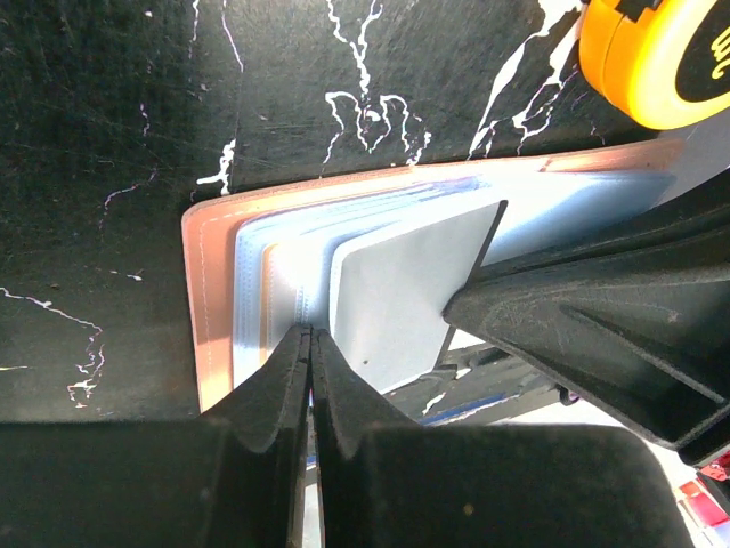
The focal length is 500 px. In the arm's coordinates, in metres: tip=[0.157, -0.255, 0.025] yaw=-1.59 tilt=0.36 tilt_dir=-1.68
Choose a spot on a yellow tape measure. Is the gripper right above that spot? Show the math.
Yellow tape measure: at (678, 56)
Spot straight below the gripper: (293, 304)
Error right in the picture ~ 0.075 m
Error up in the picture ~ 0.079 m
Picture right, in the arm's axes = (cos(yaw), sin(yaw)) = (cos(-1.59), sin(-1.59)) = (-0.019, -1.000)
Picture up, in the arm's axes = (-sin(yaw), cos(yaw)) = (1.000, -0.019)
Move = error right * picture right + error up * picture up = 0.075 * (-0.019, -1.000) + 0.079 * (1.000, -0.019) = (0.078, -0.077) m
Target = tip + move = (0.157, -0.255) + (0.078, -0.077) = (0.235, -0.332) m
Length of the move = sqrt(0.078**2 + (-0.077)**2) = 0.110 m
Lined up (within 0.02 m)? 0.110 >= 0.02, so no
